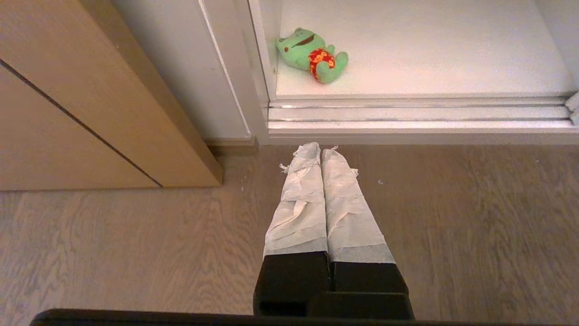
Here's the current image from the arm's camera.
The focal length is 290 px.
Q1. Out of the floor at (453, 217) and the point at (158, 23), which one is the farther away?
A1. floor at (453, 217)

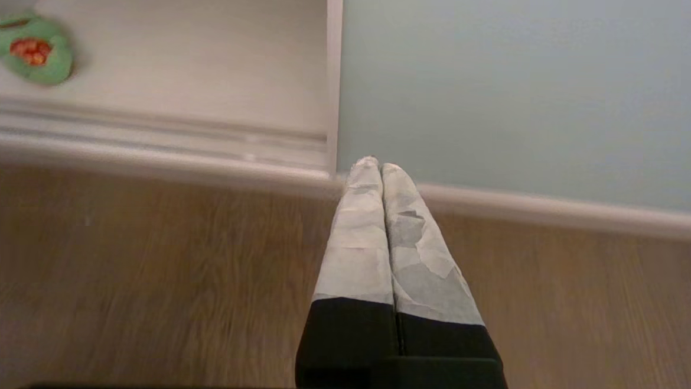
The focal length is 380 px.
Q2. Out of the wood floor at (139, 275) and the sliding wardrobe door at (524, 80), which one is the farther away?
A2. wood floor

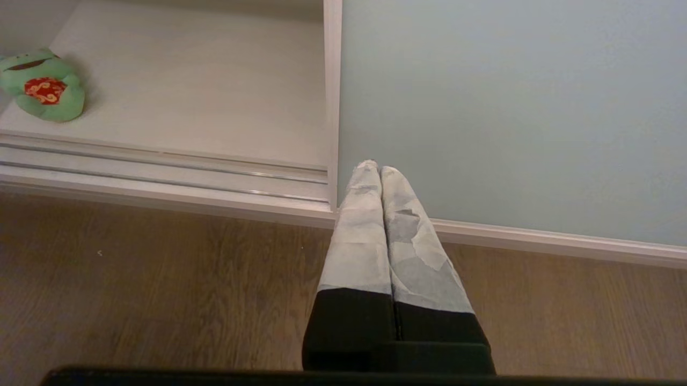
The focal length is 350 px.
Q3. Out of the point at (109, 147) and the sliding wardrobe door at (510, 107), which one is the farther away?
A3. point at (109, 147)

